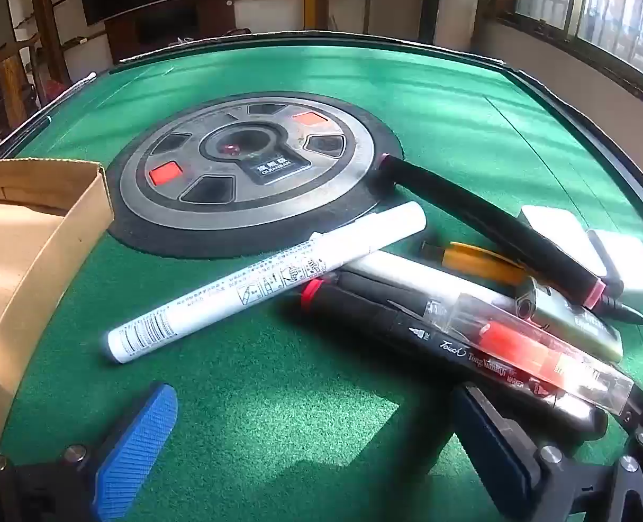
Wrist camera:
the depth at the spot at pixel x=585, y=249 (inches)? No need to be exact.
It's roughly 5 inches from the lens.
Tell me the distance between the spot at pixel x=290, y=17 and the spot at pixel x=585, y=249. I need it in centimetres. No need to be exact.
That's roughly 243 centimetres.
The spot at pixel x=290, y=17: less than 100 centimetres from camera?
No
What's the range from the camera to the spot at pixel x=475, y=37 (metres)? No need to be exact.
Roughly 1.55 metres.
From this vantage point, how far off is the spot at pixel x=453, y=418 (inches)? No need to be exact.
Approximately 4 inches.
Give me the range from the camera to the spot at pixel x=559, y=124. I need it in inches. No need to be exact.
13 inches from the camera.
